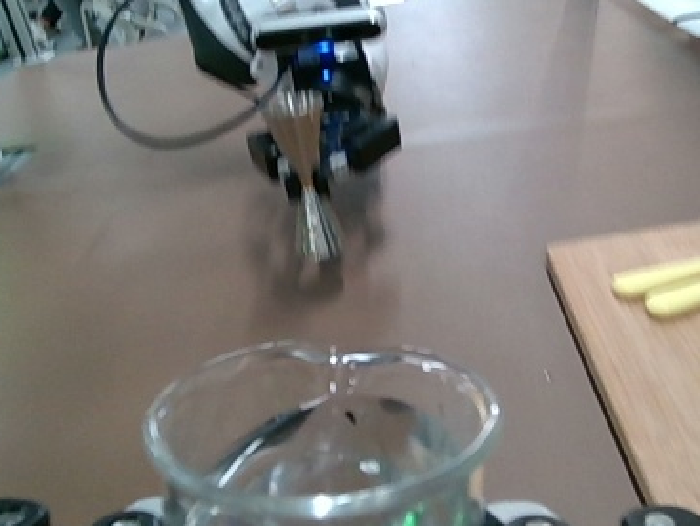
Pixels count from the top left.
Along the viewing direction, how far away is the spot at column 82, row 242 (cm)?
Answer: Around 75.0 cm
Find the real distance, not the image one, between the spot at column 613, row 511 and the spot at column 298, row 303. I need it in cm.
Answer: Around 28.9 cm
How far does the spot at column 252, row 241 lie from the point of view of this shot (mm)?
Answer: Around 691 mm
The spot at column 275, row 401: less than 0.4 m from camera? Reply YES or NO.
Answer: YES
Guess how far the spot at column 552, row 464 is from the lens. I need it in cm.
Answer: Around 40.7 cm
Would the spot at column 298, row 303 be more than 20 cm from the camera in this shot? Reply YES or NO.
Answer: YES
